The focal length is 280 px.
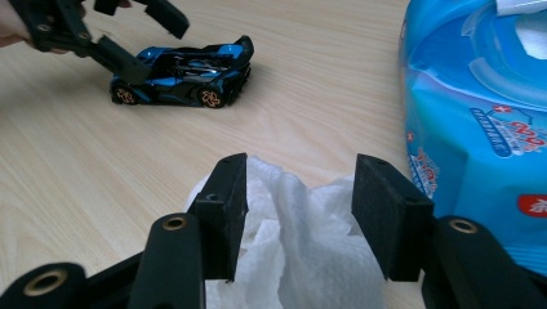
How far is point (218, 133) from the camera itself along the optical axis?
227mm

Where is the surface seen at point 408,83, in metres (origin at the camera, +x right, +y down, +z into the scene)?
(0.082, -0.043, 0.170)

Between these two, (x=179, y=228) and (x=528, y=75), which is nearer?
(x=179, y=228)

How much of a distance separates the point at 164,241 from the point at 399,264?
0.057 metres

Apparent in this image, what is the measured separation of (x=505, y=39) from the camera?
0.532 ft

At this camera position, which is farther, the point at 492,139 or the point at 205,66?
the point at 205,66

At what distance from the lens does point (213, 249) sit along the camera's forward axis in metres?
0.071

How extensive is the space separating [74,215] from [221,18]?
299mm

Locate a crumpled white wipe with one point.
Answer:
(293, 245)

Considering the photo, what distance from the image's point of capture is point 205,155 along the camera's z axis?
21.3 centimetres

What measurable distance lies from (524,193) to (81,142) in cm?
29.8

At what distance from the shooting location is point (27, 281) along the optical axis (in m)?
0.051

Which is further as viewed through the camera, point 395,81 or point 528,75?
point 395,81

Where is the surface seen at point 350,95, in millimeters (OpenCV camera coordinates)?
(65, -49, 236)

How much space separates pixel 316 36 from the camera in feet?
1.013

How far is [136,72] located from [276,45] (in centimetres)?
15.3

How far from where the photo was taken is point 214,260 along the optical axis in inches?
2.83

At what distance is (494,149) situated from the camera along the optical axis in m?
0.112
